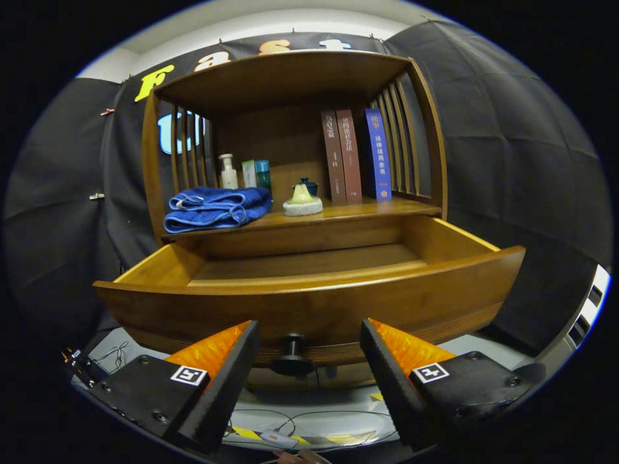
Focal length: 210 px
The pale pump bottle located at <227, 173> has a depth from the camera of 52.6 cm.
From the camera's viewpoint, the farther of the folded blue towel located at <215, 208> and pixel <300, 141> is pixel <300, 141>.
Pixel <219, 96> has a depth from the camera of 39.5 cm.
